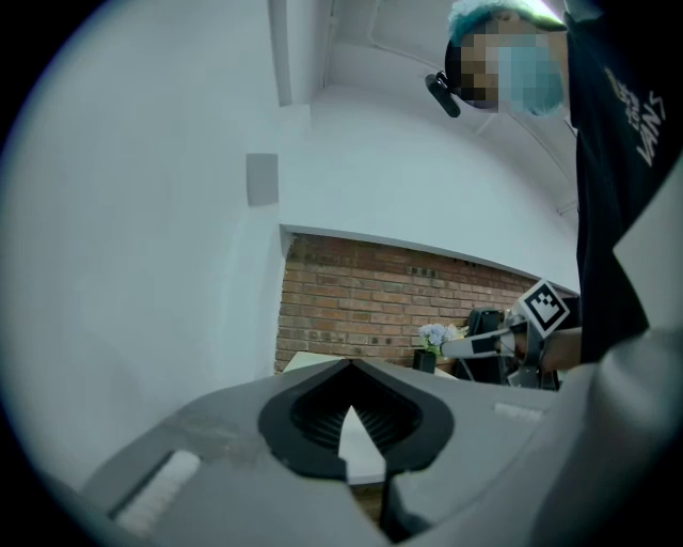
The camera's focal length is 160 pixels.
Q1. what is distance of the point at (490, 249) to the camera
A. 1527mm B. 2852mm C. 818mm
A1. C

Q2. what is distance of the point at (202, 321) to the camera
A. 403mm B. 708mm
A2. A

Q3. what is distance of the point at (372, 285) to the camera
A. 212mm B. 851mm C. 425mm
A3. B

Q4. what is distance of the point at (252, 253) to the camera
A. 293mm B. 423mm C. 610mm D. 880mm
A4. C

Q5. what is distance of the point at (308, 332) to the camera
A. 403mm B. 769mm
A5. B

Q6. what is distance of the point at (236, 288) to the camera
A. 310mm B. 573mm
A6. B

